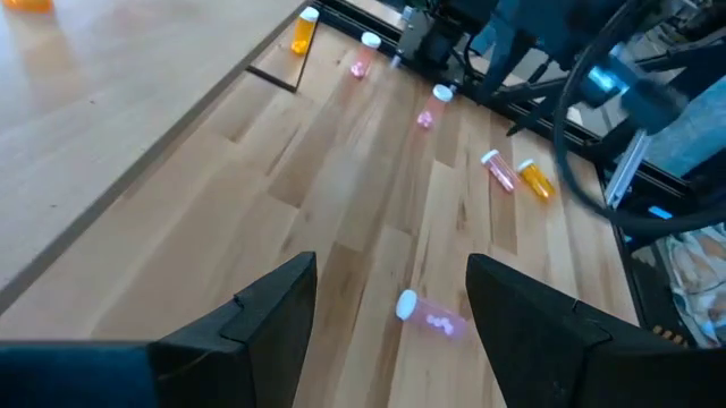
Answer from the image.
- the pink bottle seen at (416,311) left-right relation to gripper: right
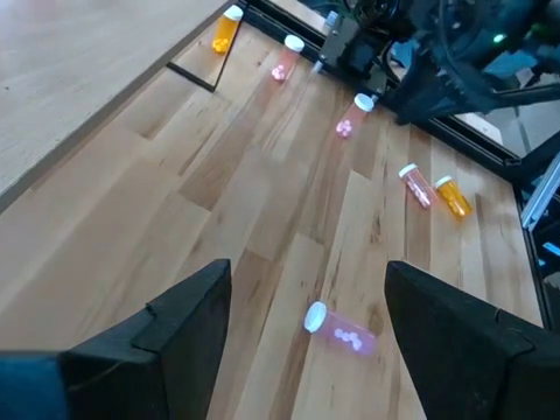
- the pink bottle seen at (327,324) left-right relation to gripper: right
